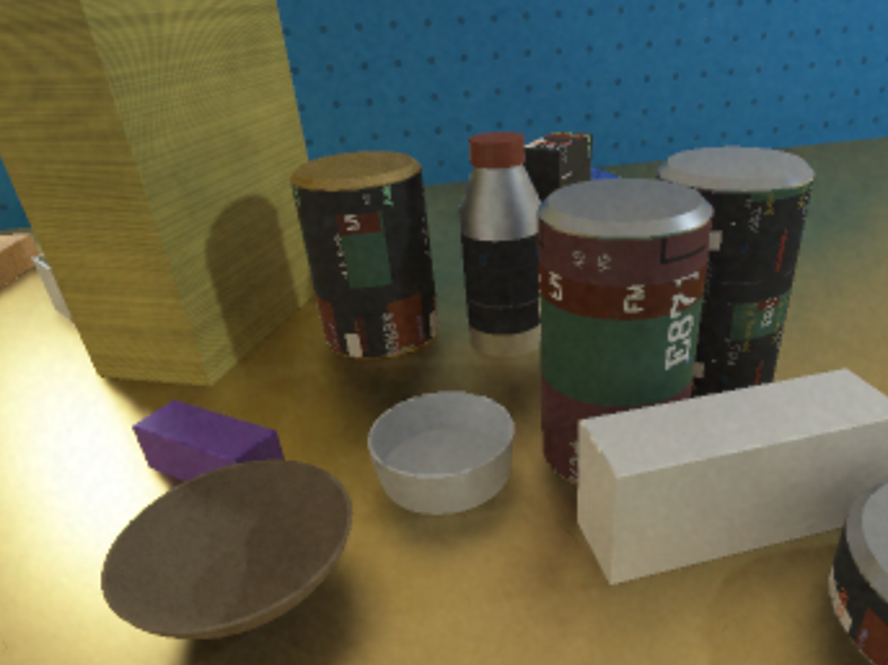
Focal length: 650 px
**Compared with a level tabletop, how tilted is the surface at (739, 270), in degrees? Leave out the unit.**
90

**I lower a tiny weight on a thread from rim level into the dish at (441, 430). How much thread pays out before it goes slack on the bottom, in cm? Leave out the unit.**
1.9

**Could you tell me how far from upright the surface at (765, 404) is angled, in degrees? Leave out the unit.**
90

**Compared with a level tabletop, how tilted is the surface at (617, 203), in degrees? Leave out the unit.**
0

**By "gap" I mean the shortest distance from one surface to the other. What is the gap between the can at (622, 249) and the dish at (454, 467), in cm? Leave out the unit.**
1.3

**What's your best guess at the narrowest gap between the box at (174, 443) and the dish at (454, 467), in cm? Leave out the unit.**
4.2

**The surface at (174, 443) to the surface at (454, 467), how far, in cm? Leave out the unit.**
12.7

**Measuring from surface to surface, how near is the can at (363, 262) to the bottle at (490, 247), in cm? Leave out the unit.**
2.1

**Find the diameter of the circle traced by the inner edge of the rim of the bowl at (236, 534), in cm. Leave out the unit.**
8.3

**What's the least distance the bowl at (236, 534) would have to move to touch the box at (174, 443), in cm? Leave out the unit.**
0.6

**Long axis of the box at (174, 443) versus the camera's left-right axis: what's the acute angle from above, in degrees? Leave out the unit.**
31

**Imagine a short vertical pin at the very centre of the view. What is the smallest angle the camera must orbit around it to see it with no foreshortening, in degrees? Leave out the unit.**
27

